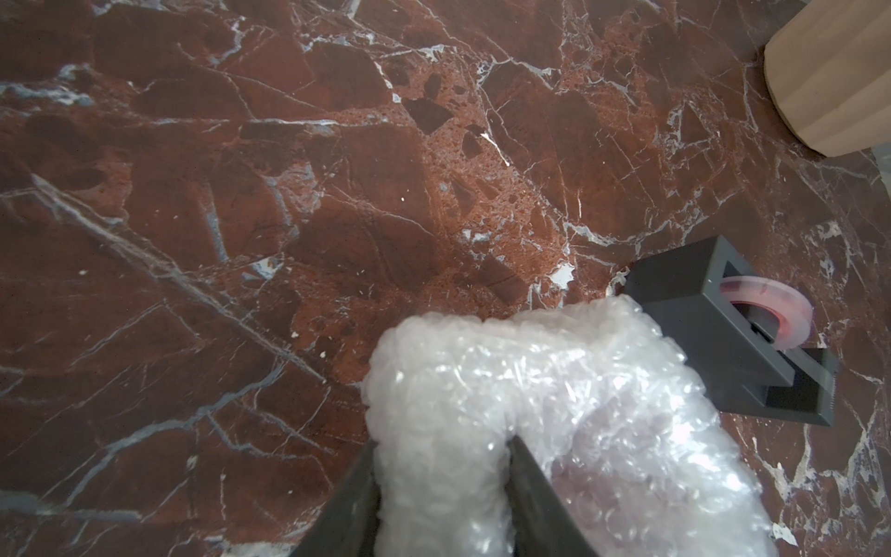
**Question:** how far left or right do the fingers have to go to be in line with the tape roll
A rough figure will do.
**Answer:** right by 17 cm

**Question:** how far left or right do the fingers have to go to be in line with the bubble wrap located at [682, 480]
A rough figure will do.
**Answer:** right by 7 cm

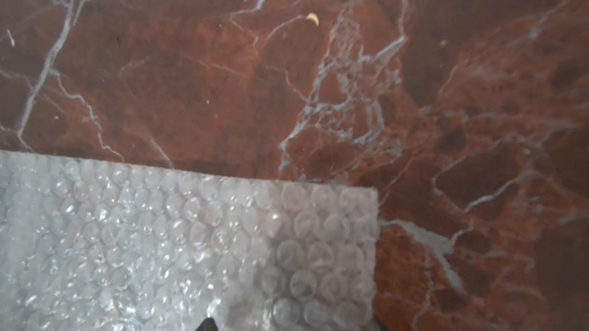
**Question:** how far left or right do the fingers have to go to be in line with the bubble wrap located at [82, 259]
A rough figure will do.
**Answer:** left by 11 cm

